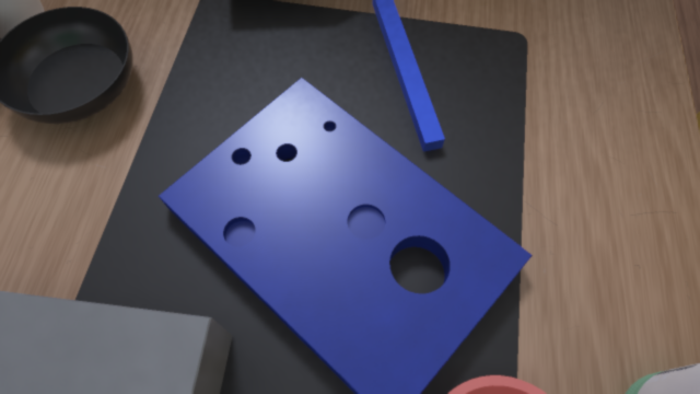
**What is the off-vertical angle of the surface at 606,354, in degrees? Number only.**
90

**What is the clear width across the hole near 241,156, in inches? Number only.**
0.5

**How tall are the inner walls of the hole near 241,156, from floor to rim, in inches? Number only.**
0.4

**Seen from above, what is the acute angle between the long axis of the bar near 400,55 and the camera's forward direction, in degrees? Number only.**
13

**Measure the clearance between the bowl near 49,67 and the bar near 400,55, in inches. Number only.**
7.3

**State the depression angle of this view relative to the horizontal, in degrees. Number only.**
64

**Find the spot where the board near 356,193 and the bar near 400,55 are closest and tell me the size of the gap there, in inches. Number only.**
0.9

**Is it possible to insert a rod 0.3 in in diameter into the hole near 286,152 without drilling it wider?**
yep

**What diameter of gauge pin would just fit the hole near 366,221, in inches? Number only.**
0.9

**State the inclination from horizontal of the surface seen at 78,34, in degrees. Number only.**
46

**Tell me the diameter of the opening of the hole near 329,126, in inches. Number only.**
0.4

